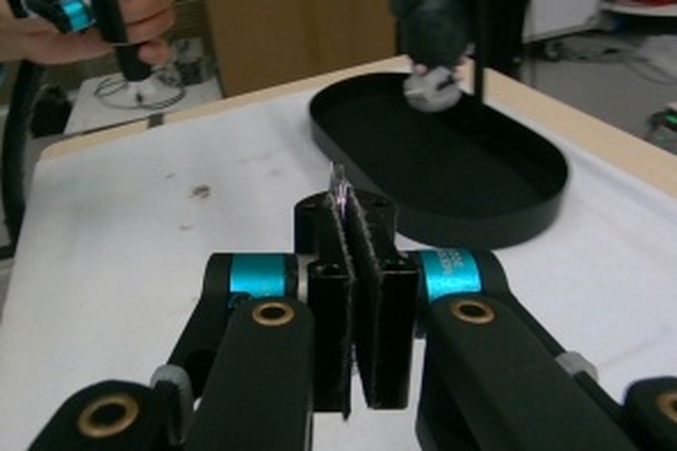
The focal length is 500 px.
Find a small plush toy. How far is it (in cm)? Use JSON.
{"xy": [431, 1], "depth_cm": 42.2}
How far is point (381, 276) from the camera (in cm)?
7.8
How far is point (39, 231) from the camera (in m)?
0.46
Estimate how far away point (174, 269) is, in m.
0.38
